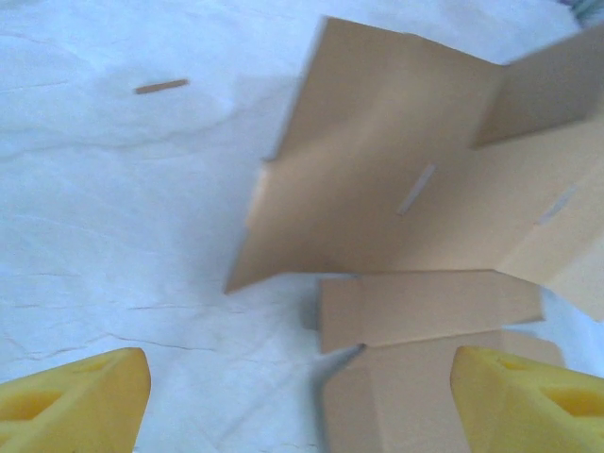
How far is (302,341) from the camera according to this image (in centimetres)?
24.4

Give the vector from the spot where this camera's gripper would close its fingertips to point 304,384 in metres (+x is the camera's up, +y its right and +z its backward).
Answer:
(-0.064, 0.004, -0.141)

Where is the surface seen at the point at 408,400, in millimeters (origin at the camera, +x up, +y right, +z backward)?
(-121, 78, -257)

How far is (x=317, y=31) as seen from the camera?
0.36 m

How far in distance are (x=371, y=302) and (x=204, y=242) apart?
12.4cm

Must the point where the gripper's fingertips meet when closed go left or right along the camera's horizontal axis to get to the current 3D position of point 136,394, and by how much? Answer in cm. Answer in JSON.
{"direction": "left", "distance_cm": 3.9}

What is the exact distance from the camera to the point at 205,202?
0.25m

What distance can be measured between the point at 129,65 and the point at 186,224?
126 millimetres

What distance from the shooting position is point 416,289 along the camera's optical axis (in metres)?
0.28

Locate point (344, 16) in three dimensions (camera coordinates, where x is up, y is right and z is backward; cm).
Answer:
(22.0, 5.0, -38.3)

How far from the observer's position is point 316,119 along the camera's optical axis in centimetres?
14.5

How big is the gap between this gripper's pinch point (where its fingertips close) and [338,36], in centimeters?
10.4

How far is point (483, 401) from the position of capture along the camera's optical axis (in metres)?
0.08

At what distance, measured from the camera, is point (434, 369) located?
27.5cm

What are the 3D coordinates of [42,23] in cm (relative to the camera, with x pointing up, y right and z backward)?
(13.8, -17.1, -24.7)

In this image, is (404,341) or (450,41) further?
(450,41)

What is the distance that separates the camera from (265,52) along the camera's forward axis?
32.0cm

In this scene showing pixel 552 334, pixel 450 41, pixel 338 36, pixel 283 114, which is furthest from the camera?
pixel 450 41

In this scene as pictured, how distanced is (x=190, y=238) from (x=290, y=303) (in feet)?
0.26

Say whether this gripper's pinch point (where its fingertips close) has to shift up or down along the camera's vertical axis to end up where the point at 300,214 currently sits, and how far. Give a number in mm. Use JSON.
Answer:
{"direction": "up", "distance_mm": 42}

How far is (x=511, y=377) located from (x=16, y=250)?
0.755 feet

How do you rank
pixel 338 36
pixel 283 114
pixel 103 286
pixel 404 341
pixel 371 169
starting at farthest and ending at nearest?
pixel 283 114
pixel 404 341
pixel 103 286
pixel 371 169
pixel 338 36

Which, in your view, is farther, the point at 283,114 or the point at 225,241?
the point at 283,114

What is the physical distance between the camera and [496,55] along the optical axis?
1.599 ft

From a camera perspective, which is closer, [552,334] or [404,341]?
[404,341]

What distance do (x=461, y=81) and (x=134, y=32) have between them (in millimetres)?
238

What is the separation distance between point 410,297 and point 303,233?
11.9 centimetres
